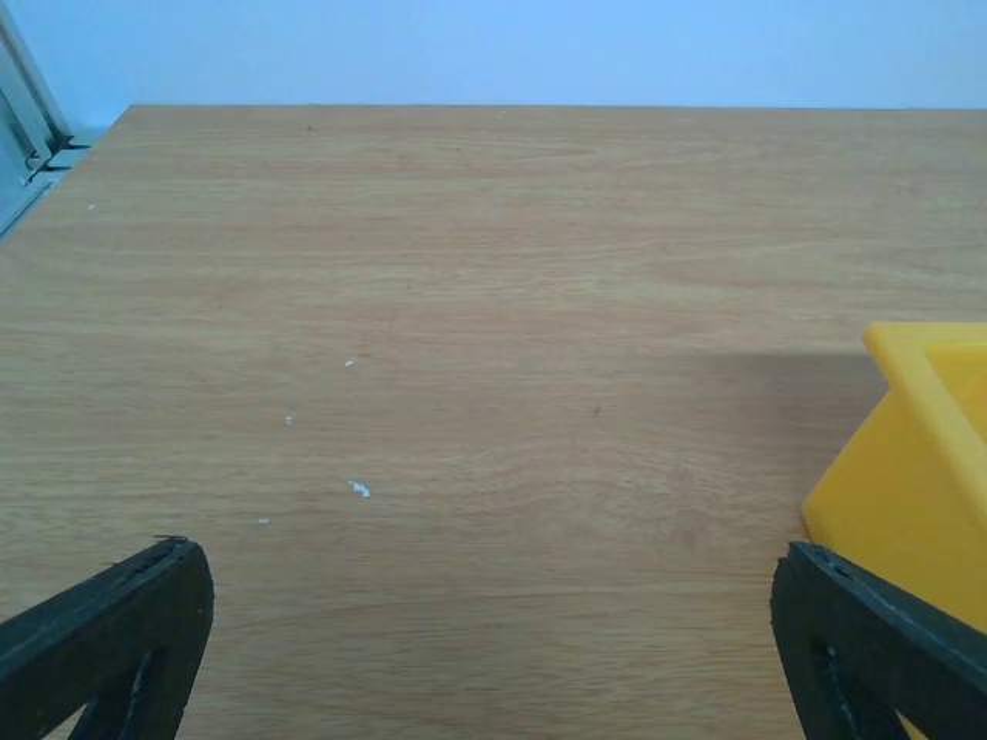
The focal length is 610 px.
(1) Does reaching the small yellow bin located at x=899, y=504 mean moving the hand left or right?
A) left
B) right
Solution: B
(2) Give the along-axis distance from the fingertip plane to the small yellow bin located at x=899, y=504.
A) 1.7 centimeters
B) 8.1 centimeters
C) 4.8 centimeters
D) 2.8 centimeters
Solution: C
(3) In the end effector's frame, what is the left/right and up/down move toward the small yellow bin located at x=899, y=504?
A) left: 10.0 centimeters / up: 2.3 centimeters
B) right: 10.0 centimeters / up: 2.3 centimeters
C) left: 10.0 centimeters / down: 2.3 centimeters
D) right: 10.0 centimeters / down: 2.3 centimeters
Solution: D
